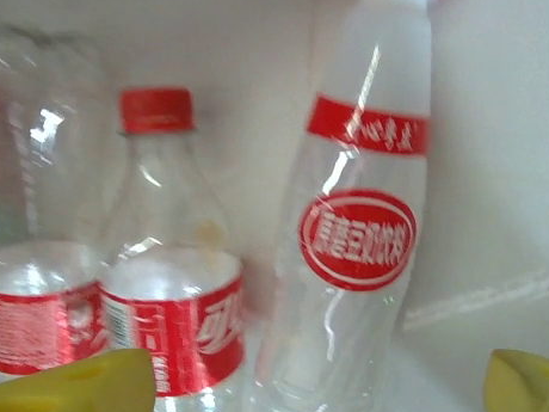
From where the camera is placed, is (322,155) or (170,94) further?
(170,94)

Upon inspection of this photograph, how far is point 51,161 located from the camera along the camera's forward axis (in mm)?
235

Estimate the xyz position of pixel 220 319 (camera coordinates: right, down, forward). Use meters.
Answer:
(-0.023, 0.049, 0.204)

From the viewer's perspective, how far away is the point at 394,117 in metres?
0.16

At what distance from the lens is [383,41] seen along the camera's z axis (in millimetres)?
159

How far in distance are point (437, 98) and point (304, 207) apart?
0.245 feet

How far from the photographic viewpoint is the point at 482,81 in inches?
7.07

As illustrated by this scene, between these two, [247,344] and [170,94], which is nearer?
[170,94]

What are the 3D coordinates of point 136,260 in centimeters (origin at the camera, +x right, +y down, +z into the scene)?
(-5.7, 2.3, 19.9)

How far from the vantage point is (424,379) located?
0.22 metres

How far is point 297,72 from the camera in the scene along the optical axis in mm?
208

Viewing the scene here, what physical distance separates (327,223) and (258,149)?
76 millimetres

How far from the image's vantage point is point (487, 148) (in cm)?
18.5

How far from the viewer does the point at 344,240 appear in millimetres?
160

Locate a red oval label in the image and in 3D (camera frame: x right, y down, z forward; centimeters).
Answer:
(359, 235), at (2.9, 1.0, 15.9)

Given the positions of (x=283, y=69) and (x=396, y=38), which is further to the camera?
(x=283, y=69)

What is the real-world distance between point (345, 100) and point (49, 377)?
0.392 feet

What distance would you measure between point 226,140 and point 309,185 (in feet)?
0.25
